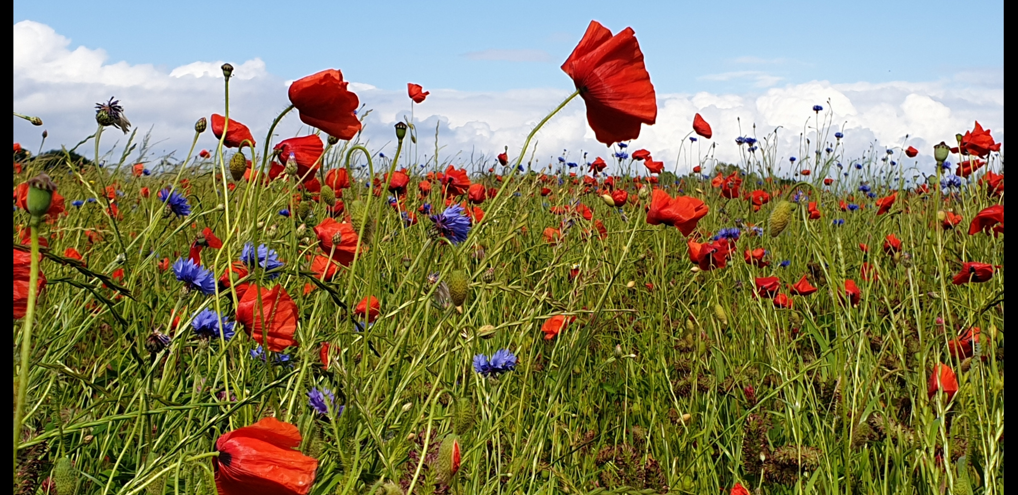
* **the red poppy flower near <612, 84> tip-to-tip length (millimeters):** 70
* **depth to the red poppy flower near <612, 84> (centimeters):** 60.6
